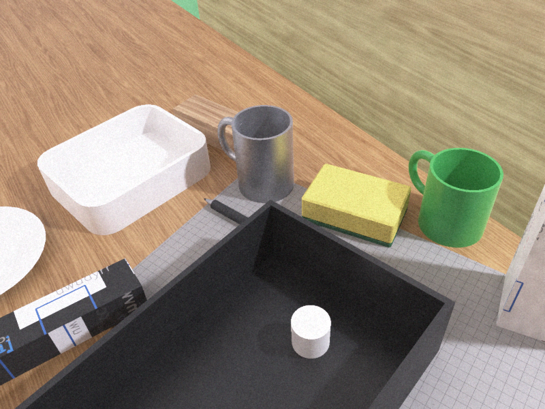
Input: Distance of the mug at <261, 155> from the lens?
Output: 565 millimetres
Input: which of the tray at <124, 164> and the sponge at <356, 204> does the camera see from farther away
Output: the tray
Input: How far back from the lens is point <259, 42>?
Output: 1340 millimetres
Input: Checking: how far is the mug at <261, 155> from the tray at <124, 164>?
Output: 220 millimetres
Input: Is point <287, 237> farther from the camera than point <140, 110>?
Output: no
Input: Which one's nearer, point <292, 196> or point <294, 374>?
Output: point <294, 374>
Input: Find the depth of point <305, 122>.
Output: 739 millimetres
